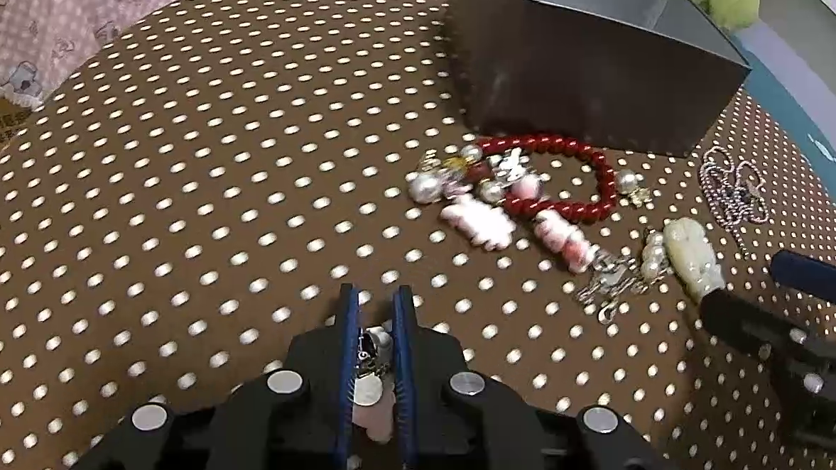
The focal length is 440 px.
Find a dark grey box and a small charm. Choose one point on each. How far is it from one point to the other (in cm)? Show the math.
Dark grey box: pixel (572, 40), depth ≈ 14.5 cm
Small charm: pixel (481, 223), depth ≈ 14.8 cm
Gap in the image plane ≈ 7.7 cm
Depth gap = 14.8 - 14.5 = 0.3 cm
Straight-line distance = √(gap in the image plane² + depth gap²) = √(7.7² + 0.3²) = 7.7 cm
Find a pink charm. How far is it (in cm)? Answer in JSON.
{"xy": [525, 188], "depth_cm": 15.8}
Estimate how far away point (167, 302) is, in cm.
12.2
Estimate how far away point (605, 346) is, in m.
0.130
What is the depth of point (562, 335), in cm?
13.1
